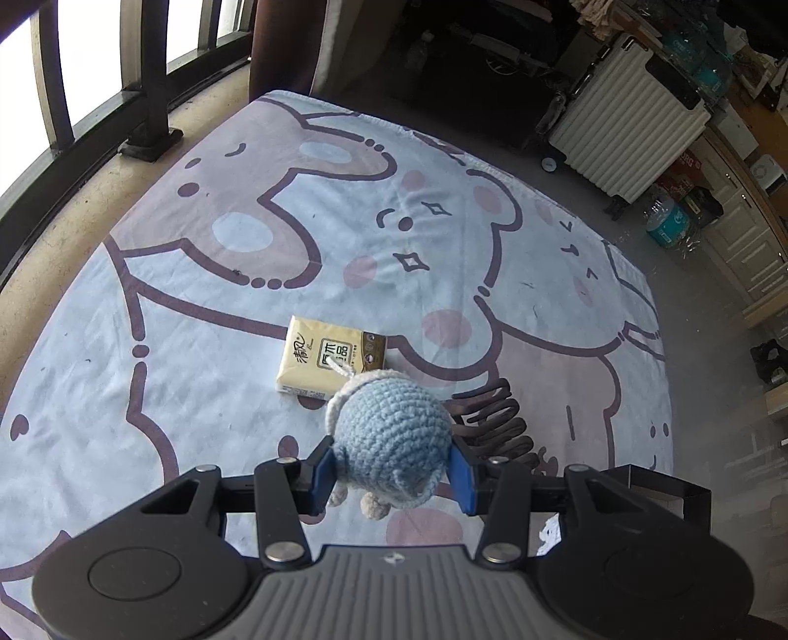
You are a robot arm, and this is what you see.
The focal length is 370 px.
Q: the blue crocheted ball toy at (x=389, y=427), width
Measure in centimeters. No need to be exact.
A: 4 cm
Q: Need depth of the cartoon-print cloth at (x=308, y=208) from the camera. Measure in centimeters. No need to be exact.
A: 35 cm
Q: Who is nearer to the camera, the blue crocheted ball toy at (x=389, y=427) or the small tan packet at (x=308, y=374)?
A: the blue crocheted ball toy
